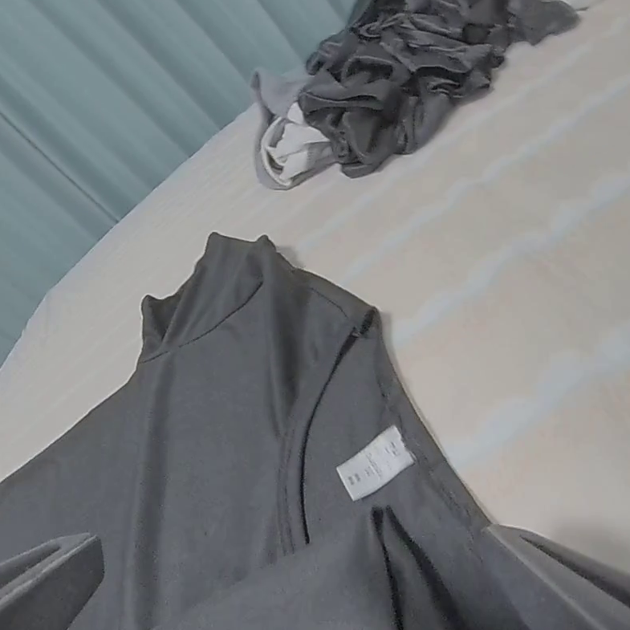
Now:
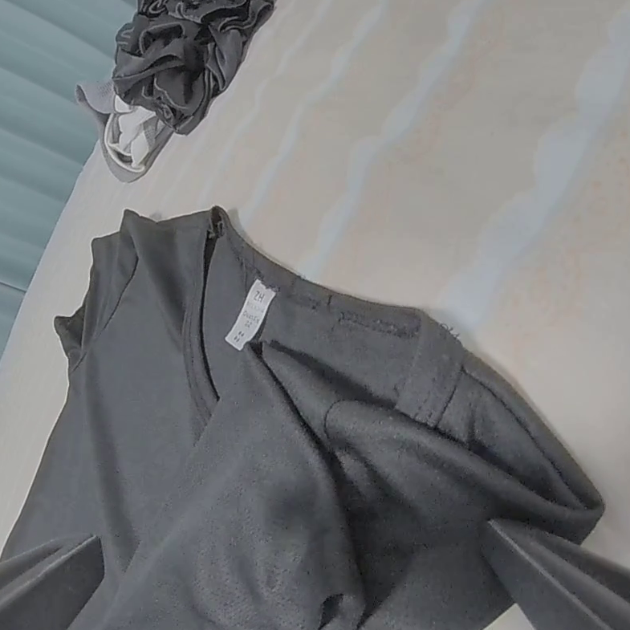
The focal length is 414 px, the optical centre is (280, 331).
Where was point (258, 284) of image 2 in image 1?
[395, 433]
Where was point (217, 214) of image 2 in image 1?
[371, 317]
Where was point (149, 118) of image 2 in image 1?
[319, 142]
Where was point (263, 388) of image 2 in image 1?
[371, 576]
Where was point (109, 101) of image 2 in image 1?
[283, 104]
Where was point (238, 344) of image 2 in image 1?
[352, 490]
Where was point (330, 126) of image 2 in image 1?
[535, 297]
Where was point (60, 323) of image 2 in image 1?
[149, 303]
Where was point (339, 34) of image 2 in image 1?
[570, 179]
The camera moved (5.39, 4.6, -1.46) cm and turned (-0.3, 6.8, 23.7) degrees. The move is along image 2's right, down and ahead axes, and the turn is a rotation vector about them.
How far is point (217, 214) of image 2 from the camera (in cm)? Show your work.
Match in image 1: (371, 317)
Lens distortion: small
Without the rotation = (371, 317) rotated by (0.3, -6.8, -23.7) degrees = (309, 290)
Shift in x = 309 - 217 = 92 px
Pixels from centre = 309 - 280 = 29 px
Depth = (focal length * move right - pixels from centre * move ahead) / shift = (414 * 5.39 - 29 * (-1.46)) / 92 = (2231.46 - (-42.34)) / 92 = 2273.8 / 92 = 24.7 cm
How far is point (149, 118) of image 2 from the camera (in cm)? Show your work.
Match in image 1: (319, 142)
Lens distortion: too large to triangulate
Depth by eye ~ 40.2 cm
